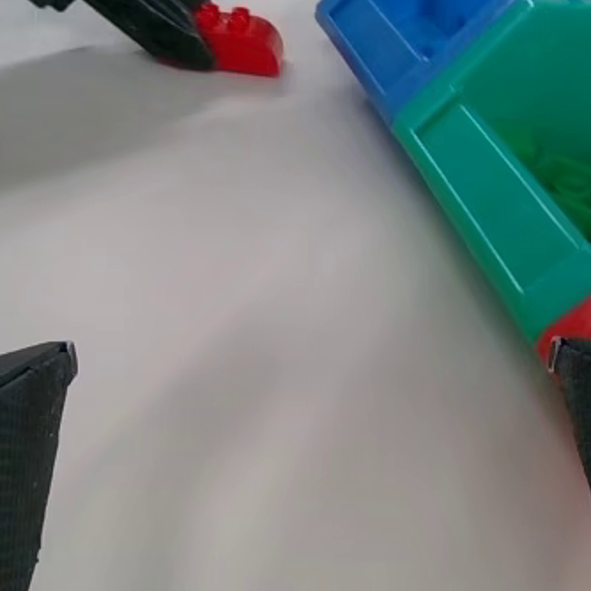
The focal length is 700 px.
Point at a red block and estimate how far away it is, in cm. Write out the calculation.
Pixel: (245, 41)
Edges: (203, 35), (282, 45)
Apparent size = √((282 - 203)² + (45 - 35)²) = 80 px
True size ≈ 3.9 cm
Distance from the camera = focal length · true size / apparent size = 700 · 3.9 / 80 = 34.1 cm
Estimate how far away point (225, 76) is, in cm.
34.7
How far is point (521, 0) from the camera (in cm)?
24.4
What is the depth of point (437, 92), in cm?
25.7
